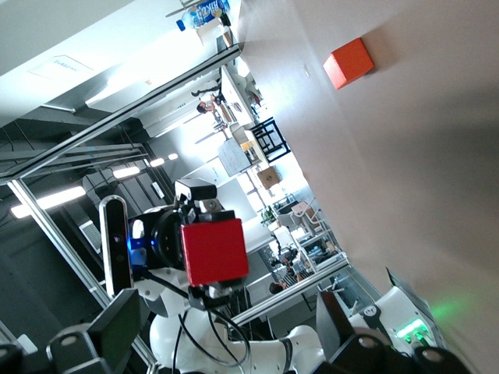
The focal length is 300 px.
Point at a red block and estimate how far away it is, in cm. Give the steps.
Position in the image: (347, 62)
Endpoints: (327, 75), (367, 52)
Apparent span = sqrt((367 - 327)^2 + (75 - 52)^2) = 46 px
Real span: about 6.7 cm
Distance from the camera = focal length * real span / apparent span = 300 * 6.7 / 46 = 43.7 cm
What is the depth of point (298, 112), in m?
0.98
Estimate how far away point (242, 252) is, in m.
0.27
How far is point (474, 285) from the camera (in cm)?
49.6
